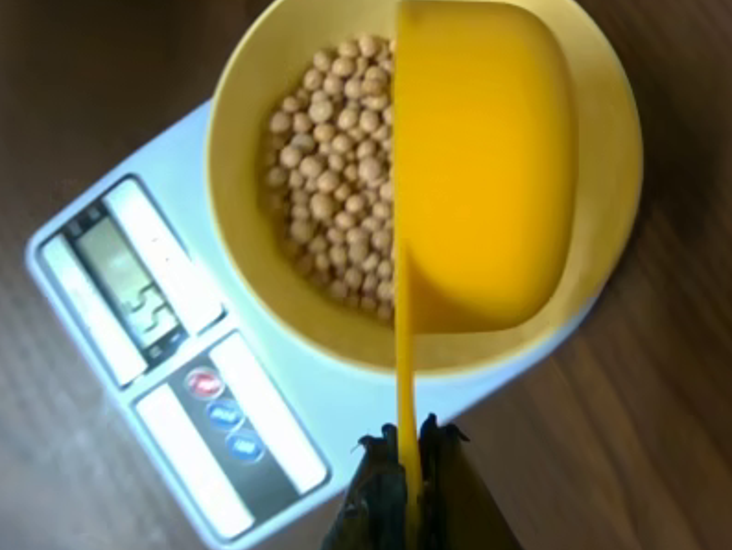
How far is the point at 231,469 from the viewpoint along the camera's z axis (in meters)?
0.235

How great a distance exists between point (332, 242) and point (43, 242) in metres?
0.130

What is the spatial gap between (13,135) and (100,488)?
156 mm

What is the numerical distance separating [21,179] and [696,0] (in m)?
0.293

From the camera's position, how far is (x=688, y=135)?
0.234 meters

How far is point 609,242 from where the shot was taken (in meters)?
0.160

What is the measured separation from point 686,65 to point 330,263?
16.8 cm

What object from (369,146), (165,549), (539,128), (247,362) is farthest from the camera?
(165,549)

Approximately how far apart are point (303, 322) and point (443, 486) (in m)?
0.105

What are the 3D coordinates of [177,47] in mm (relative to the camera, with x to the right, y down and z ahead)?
(-79, -97, 257)

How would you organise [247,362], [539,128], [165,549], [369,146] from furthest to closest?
[165,549] > [247,362] > [369,146] > [539,128]

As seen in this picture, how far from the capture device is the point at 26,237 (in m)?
0.264

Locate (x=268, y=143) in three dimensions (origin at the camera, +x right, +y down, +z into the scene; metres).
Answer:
(-0.030, -0.041, 0.187)

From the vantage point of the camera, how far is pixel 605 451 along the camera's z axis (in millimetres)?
236

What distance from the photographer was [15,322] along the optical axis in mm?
264

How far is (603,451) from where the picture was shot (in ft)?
0.776

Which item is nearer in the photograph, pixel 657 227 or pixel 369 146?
pixel 369 146

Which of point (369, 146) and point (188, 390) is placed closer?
point (369, 146)

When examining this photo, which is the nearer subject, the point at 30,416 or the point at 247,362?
the point at 247,362

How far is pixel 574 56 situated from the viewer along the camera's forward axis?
0.161 meters

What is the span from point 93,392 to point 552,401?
0.632ft

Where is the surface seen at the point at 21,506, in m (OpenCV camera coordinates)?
(-0.148, 0.099, 0.263)

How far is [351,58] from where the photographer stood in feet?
0.617
